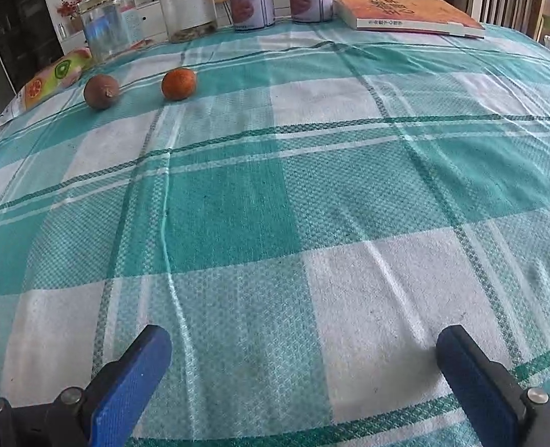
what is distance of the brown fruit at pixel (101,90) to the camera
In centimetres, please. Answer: 26.5 centimeters.
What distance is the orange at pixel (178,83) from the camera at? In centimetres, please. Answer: 25.0 centimeters.
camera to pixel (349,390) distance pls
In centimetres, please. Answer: 9.9 centimeters.
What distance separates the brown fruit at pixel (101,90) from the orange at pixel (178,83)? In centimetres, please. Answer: 9.3 centimeters.
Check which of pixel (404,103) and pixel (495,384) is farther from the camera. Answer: Pixel (404,103).
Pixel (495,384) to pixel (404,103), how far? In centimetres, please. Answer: 20.8 centimeters.
